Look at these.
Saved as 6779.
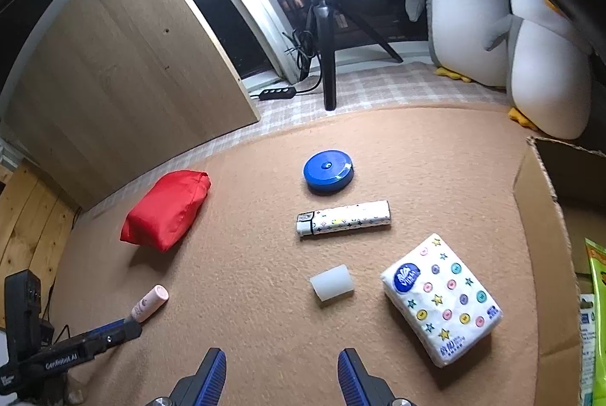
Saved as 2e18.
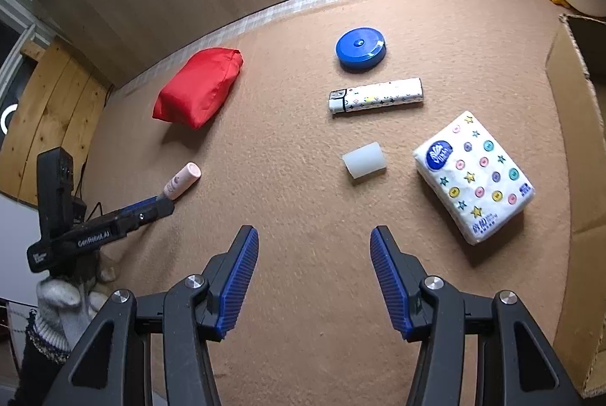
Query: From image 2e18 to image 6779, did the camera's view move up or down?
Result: Up
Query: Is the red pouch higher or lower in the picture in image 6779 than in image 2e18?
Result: Lower
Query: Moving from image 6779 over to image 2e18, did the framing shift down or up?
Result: Down
